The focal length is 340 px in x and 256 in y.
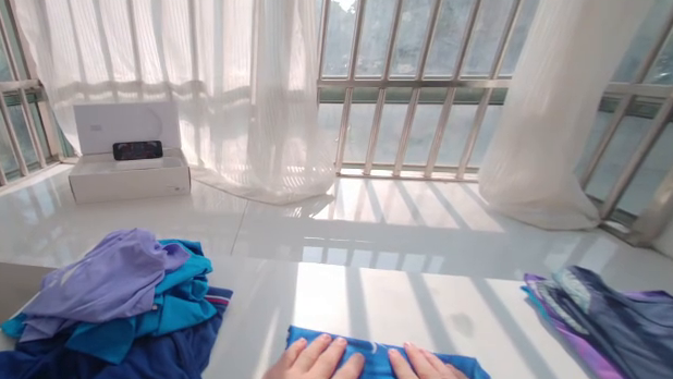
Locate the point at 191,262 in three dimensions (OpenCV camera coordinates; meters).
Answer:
(-0.214, 0.148, 0.486)

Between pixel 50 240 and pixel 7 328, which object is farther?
pixel 50 240

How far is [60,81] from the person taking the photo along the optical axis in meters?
0.928

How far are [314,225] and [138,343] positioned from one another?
1.079 metres

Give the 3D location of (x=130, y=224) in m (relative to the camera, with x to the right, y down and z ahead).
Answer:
(-0.963, 0.234, 1.443)

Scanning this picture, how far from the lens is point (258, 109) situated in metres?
1.035

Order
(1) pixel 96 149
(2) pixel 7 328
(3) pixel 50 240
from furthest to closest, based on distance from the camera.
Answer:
(3) pixel 50 240 > (1) pixel 96 149 > (2) pixel 7 328

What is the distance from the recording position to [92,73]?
3.099ft

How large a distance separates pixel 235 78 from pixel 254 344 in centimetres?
91.1

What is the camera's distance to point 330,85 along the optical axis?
110.8 centimetres

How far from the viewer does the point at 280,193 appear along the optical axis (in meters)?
1.081

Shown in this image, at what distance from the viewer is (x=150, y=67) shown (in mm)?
945

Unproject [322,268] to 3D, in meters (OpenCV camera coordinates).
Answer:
(-0.029, 0.190, 0.660)

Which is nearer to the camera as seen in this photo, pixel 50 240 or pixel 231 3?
pixel 231 3

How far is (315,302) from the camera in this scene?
0.548 meters

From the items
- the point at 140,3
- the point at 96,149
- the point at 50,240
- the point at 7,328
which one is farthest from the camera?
the point at 50,240

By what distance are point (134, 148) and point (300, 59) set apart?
0.661 metres

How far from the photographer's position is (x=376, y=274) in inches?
24.95

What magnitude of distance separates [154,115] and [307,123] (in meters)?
0.517

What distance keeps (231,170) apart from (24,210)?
0.810 metres

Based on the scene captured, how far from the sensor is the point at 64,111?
97.9 centimetres

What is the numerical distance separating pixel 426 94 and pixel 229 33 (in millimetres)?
661
